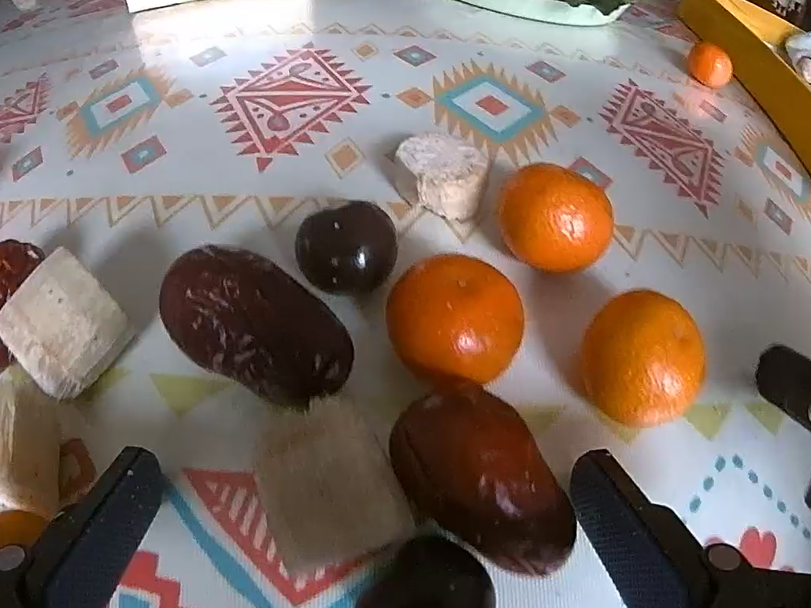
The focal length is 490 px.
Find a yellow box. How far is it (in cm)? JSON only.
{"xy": [743, 41], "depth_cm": 23.5}
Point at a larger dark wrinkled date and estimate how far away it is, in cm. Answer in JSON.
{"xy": [4, 268], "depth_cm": 12.0}
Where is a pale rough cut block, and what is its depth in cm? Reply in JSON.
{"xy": [61, 322], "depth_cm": 10.4}
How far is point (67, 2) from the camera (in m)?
0.338
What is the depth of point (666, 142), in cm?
19.6
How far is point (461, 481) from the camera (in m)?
0.087
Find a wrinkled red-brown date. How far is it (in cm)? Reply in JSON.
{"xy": [231, 308], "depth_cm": 10.5}
